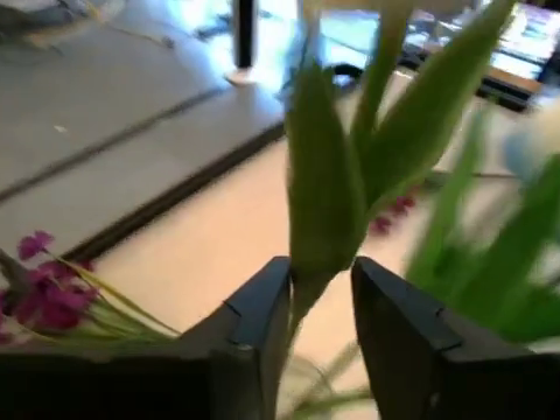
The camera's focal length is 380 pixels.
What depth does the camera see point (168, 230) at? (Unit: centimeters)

About 46.5 cm

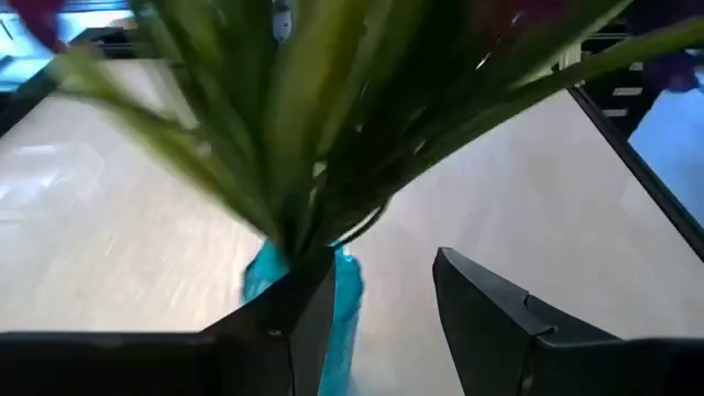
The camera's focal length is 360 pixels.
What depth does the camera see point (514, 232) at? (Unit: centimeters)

About 32.3 cm

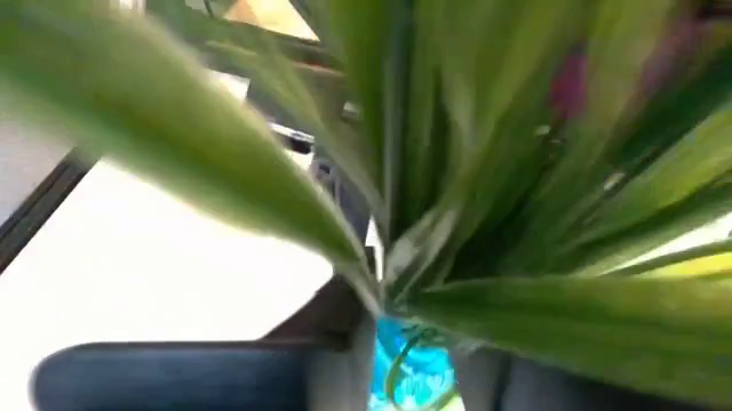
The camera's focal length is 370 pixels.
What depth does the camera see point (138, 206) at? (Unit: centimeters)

About 29.4 cm

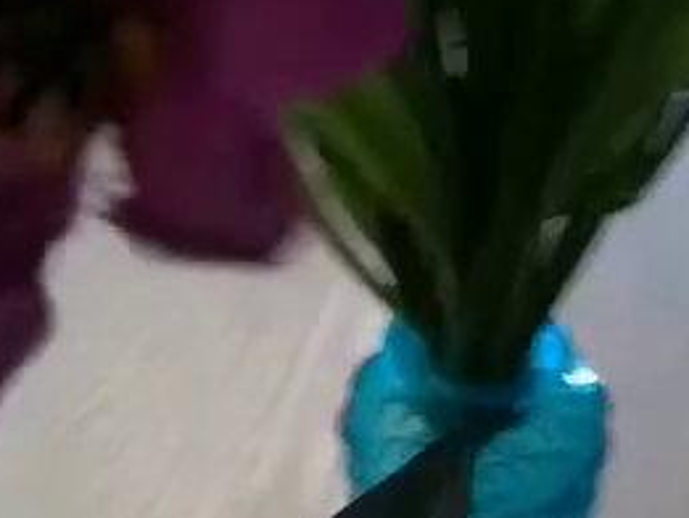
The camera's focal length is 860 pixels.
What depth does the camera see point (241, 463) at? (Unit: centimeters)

About 30.7 cm

